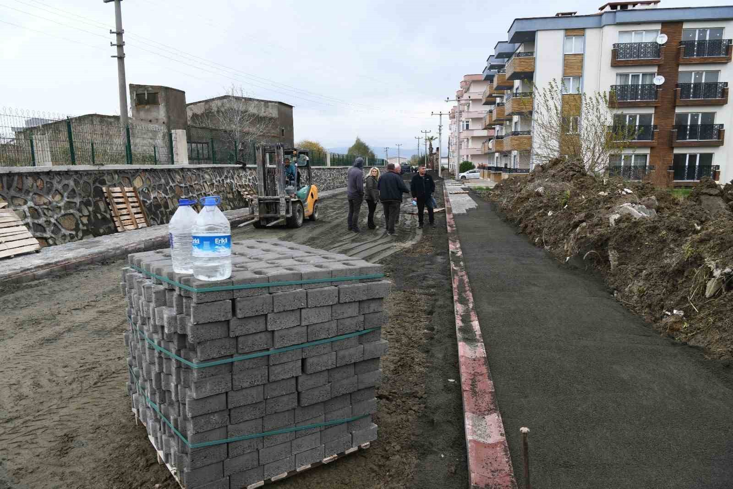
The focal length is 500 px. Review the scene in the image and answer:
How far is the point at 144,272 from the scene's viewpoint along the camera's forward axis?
3.61 metres

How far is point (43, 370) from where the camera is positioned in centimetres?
500

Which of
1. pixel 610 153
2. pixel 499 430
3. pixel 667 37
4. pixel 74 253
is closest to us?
pixel 499 430

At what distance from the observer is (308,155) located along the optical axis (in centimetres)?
1659

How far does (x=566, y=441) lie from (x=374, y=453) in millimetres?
1354

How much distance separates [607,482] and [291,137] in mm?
53668

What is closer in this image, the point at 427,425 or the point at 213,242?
the point at 213,242

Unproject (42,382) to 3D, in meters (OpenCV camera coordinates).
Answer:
(-3.04, 1.29, 4.73)

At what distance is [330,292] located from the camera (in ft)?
10.8

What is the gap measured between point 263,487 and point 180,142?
55.3 ft

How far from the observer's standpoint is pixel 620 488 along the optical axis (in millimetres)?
3031

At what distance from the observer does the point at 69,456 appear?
355 cm

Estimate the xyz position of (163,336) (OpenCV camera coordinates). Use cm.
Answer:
(-128, 58, 316)

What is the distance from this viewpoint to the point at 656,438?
139 inches

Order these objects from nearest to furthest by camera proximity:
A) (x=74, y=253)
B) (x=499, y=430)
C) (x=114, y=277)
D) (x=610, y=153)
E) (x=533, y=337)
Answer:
(x=499, y=430) → (x=533, y=337) → (x=114, y=277) → (x=74, y=253) → (x=610, y=153)

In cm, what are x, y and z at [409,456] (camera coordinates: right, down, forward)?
(30, 150, 356)

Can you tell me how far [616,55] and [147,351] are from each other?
41318 mm

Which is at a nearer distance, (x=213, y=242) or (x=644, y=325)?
(x=213, y=242)

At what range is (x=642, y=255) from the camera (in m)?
7.50

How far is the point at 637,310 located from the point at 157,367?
5793mm

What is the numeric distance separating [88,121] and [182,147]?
11.0 meters

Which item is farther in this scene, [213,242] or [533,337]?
[533,337]

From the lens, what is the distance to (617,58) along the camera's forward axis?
36812 millimetres
